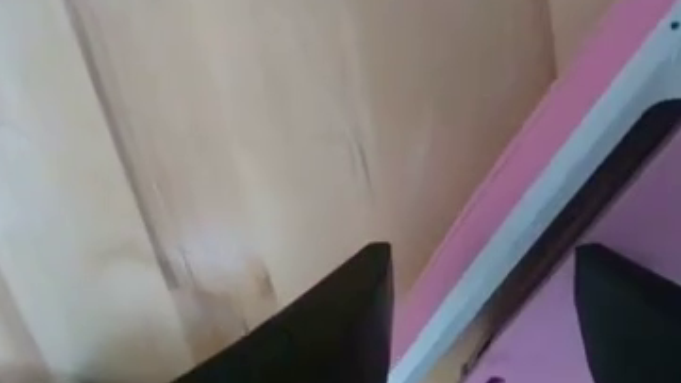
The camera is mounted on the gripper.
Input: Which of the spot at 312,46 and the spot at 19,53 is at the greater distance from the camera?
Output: The spot at 19,53
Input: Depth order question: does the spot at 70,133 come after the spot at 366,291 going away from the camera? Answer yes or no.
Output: Yes
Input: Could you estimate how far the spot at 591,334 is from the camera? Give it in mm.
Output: 95 mm
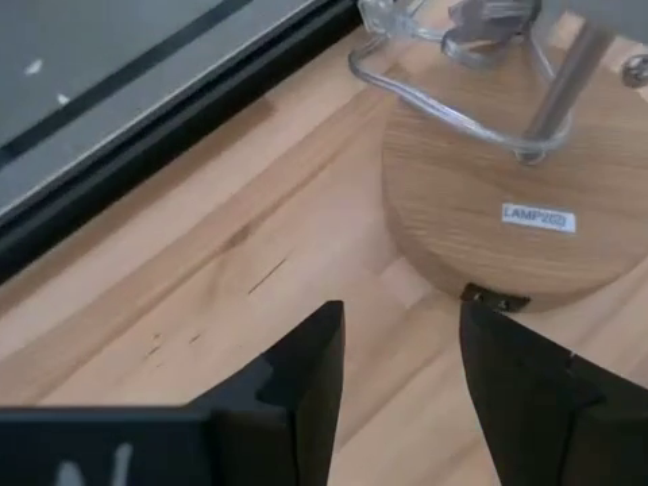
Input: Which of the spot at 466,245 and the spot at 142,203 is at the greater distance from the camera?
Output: The spot at 142,203
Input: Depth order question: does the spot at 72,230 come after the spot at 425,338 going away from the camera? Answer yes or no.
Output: Yes
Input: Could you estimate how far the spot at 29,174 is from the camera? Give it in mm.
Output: 278 mm
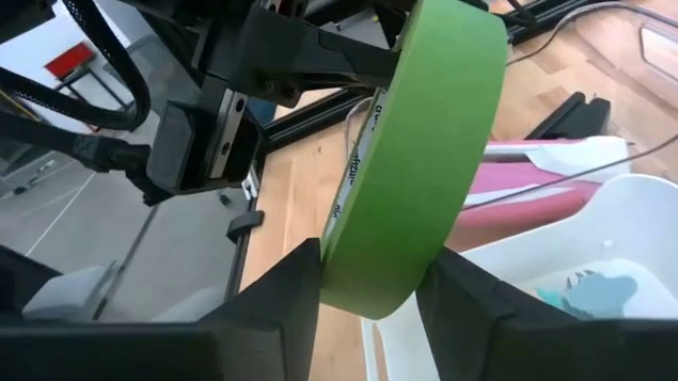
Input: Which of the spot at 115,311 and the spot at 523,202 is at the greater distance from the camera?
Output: The spot at 115,311
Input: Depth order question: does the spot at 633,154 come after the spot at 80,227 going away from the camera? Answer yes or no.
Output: No
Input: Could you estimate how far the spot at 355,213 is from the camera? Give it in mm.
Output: 83 mm
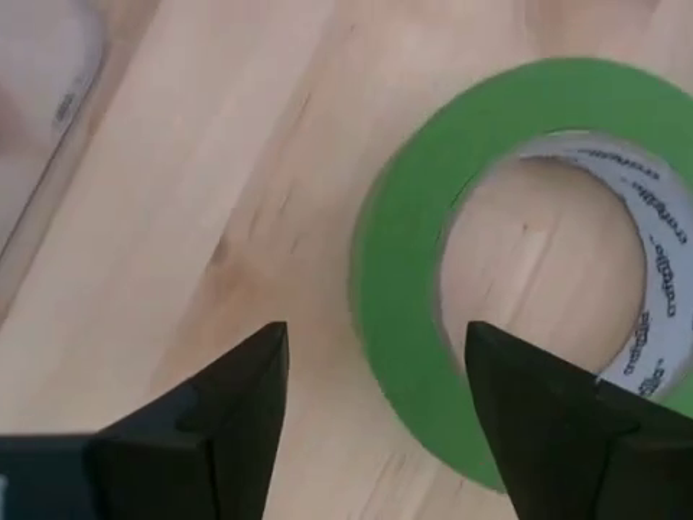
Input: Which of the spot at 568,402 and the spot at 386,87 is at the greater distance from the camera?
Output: The spot at 386,87
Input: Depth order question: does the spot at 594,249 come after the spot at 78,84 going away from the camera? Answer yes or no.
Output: Yes
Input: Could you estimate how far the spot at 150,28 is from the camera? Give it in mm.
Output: 150 mm
